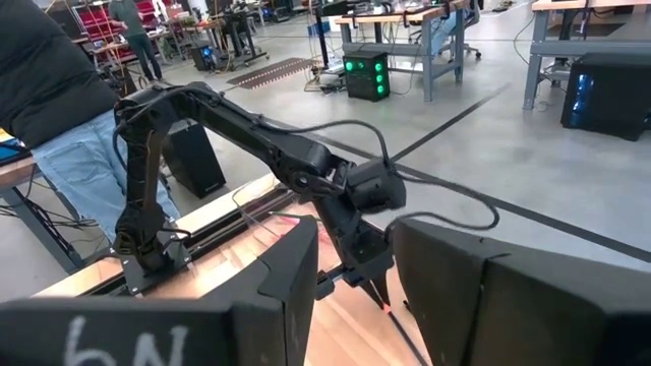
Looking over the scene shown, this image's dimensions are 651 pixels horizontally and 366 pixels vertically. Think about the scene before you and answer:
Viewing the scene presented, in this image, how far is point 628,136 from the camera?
2.36 meters

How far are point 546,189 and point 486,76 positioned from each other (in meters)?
2.28

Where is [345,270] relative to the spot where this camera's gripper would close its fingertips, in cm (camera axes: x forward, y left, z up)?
(38.6, -1.7, -11.9)

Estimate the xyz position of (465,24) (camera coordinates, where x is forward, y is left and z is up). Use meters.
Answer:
(3.682, -1.568, 1.756)

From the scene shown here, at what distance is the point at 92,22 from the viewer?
13.795ft

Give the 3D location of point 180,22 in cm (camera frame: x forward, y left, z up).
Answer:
(535.5, 240.9, 258.9)

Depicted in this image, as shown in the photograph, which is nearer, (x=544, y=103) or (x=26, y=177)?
(x=26, y=177)

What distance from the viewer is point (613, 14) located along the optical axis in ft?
10.36

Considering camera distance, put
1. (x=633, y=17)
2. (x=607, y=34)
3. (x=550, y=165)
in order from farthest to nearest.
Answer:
(x=633, y=17)
(x=607, y=34)
(x=550, y=165)

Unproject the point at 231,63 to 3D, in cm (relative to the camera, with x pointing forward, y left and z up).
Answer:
(566.3, 165.3, 202.0)

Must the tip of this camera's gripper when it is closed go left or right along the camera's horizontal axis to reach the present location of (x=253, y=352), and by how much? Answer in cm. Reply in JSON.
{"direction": "left", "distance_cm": 2.1}

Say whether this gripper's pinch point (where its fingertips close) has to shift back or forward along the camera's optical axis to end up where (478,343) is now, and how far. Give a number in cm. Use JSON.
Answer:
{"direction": "back", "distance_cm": 4.9}

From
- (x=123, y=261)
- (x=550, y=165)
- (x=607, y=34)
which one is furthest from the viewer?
(x=607, y=34)

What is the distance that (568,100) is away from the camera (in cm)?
254.5

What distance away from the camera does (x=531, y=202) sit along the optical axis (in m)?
1.96

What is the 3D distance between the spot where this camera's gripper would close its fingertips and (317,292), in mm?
387

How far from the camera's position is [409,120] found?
3.23 m

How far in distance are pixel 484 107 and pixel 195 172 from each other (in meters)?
2.72

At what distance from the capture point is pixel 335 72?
15.209 ft

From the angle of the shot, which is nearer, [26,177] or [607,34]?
[26,177]

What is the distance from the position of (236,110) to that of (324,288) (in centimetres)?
28.3

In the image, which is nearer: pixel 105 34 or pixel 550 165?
pixel 550 165

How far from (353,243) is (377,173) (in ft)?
0.36

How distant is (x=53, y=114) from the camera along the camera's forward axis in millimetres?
1184

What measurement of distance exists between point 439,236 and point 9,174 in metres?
2.07

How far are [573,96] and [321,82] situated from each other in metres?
2.98

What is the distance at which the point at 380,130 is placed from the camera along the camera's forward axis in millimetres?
3134
